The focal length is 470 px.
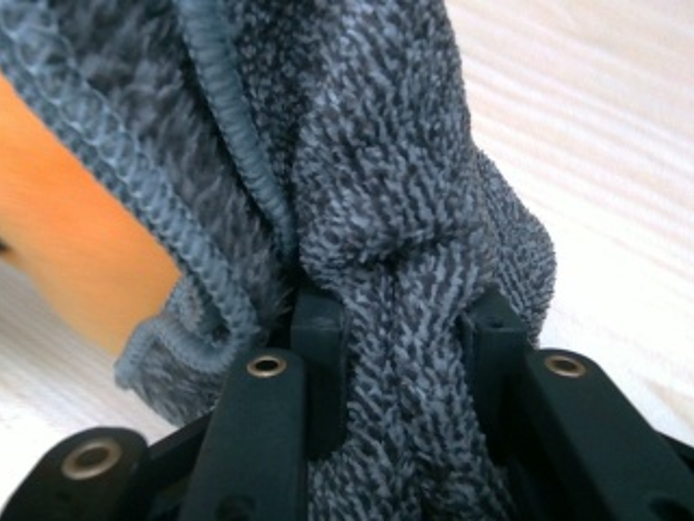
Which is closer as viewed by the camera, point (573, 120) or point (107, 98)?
point (107, 98)

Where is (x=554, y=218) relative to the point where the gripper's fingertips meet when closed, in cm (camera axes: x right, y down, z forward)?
(8.1, -2.5, 9.1)

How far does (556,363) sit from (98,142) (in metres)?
0.073

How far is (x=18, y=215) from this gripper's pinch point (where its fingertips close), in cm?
9.3

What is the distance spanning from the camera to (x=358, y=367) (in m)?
0.078

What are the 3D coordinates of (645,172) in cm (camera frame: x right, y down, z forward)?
(13.7, -4.0, 21.4)

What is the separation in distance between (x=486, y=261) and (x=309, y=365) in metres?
0.035

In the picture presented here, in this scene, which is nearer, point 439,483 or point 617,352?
point 439,483

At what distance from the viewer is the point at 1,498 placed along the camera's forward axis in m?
0.157

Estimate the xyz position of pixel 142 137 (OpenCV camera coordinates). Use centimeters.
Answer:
(-2.8, -1.7, 6.4)

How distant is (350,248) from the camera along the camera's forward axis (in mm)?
78

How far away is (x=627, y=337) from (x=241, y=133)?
0.579 feet

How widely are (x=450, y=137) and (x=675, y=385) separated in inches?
6.45

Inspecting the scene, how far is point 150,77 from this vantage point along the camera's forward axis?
0.063m

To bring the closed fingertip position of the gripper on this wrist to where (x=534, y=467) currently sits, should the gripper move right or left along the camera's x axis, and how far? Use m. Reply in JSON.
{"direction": "right", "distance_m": 0.018}

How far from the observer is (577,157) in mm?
216

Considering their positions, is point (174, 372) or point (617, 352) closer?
point (174, 372)

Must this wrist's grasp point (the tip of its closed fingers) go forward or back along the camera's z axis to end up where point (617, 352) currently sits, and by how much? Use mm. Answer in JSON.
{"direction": "forward", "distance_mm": 70}

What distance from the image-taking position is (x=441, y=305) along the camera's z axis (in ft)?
0.257

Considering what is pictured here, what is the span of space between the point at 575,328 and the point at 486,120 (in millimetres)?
103

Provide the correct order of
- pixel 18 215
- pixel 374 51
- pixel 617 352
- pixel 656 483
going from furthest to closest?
pixel 617 352 > pixel 18 215 > pixel 374 51 > pixel 656 483

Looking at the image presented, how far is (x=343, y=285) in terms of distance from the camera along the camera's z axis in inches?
3.19

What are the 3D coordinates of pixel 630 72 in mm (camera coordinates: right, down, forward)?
(143, -95, 237)

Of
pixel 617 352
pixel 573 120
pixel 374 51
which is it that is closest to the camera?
pixel 374 51

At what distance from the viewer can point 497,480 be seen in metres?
0.073

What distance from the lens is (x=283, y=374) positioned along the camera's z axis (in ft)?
0.226

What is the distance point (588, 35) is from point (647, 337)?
0.160 meters
